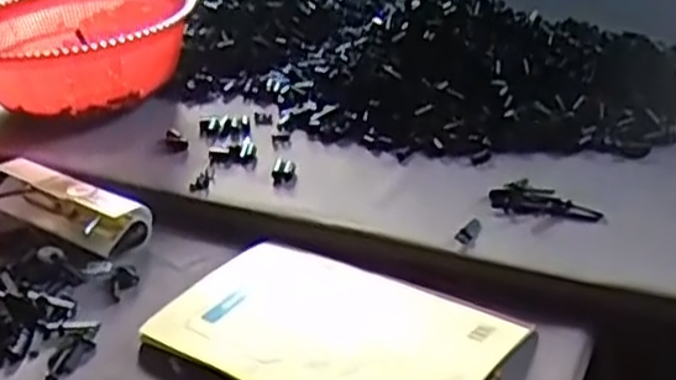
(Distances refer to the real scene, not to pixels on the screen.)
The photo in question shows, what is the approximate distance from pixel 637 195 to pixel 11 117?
58.6 centimetres

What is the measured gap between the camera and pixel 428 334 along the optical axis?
519 millimetres

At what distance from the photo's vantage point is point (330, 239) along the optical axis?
62.3cm

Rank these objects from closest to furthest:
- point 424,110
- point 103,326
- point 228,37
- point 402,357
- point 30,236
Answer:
1. point 402,357
2. point 103,326
3. point 30,236
4. point 424,110
5. point 228,37

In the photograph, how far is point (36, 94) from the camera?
794 mm

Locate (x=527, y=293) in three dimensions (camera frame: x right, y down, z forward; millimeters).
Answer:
(125, 68, 562)

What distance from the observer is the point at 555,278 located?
0.556 meters

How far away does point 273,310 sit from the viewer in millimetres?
541

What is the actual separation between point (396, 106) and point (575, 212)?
0.637 feet

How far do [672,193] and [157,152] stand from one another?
43.5cm

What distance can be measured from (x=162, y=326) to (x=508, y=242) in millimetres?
242

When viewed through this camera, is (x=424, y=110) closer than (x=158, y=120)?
Yes

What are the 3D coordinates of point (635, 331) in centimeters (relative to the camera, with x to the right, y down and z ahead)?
(19.3, 9.2, 55.1)

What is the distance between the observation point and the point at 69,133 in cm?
83.5

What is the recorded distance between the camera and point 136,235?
2.145 ft

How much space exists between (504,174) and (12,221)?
404 millimetres

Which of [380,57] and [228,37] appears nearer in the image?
[380,57]

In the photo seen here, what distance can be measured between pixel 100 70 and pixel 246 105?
14.2 centimetres

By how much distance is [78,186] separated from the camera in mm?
675

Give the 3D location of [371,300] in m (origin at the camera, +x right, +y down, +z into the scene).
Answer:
(0.022, 0.073, 0.561)

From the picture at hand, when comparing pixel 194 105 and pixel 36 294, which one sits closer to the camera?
pixel 36 294

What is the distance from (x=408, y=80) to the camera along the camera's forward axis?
770 mm

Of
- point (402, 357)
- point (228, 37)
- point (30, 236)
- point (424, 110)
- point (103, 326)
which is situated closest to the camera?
point (402, 357)
